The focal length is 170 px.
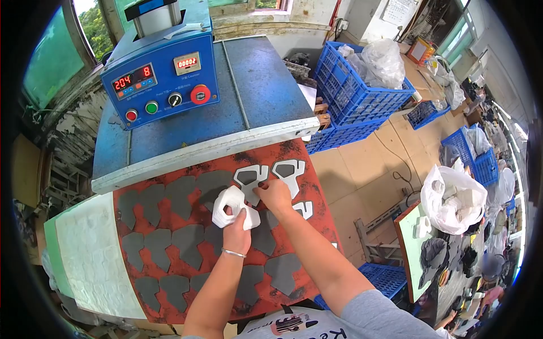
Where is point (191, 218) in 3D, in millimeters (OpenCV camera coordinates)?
(-238, 155, 434)

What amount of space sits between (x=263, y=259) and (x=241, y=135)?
33.3cm

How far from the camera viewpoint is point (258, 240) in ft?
1.462

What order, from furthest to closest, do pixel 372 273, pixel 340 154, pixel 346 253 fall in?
pixel 340 154 > pixel 346 253 > pixel 372 273

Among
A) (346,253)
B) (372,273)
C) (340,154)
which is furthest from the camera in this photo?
(340,154)

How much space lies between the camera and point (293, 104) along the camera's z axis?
46.7 centimetres

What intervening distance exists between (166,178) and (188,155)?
6.79 inches

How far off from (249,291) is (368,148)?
1657mm

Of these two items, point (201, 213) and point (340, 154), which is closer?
point (201, 213)

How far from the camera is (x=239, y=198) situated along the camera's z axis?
0.441 meters

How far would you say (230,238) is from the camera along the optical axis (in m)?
0.354

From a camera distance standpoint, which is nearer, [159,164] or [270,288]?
[159,164]

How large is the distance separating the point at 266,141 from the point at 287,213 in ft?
0.601

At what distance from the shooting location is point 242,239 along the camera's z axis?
0.366 meters

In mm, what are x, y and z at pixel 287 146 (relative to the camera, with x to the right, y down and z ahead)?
(40, -54, 562)

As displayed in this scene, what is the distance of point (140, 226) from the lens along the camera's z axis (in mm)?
386

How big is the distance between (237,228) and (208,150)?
0.192m

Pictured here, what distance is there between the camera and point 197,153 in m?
0.378

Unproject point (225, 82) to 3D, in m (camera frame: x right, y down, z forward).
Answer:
(-0.154, -0.249, 0.474)

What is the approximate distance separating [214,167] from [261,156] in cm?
14.7

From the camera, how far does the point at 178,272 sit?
1.186 ft

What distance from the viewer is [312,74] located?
1186 millimetres

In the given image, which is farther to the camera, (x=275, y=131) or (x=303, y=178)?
(x=303, y=178)
